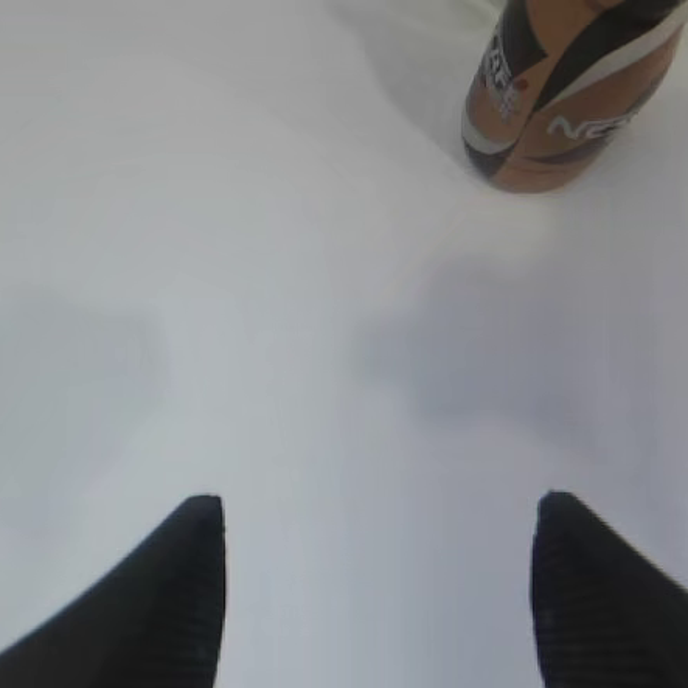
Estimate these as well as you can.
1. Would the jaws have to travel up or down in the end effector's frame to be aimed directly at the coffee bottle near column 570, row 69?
up
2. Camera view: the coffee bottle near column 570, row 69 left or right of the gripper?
right
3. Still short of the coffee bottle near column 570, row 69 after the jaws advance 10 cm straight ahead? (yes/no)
yes
